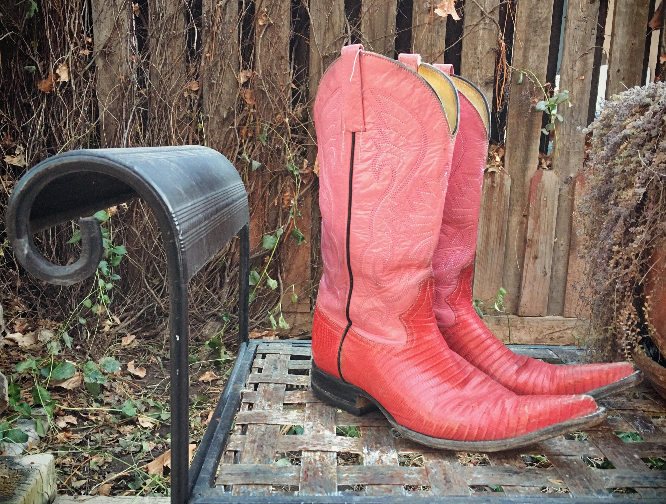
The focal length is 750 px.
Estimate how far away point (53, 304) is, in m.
1.187
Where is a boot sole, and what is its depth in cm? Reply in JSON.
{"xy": [369, 404], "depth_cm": 75.1}
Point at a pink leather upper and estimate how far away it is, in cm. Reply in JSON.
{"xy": [378, 190], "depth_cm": 69.5}
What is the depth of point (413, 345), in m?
0.718
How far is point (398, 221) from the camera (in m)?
0.700
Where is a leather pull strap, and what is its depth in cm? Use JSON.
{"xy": [353, 88], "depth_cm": 67.6}
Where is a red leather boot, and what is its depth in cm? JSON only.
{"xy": [397, 268], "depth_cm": 71.3}
